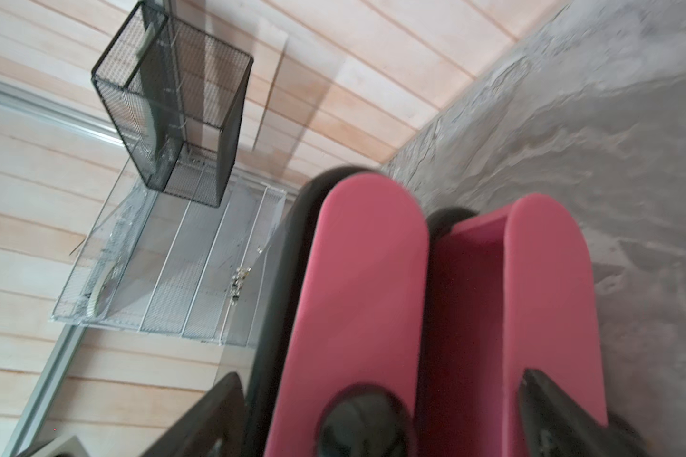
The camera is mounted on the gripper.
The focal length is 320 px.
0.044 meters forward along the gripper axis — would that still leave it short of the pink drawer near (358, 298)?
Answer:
No
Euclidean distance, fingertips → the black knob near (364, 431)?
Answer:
Approximately 1.2 centimeters.
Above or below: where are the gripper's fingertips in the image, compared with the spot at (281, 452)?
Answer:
Above.
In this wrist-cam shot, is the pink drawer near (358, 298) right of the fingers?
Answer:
No
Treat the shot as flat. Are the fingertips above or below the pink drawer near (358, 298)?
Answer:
Below.
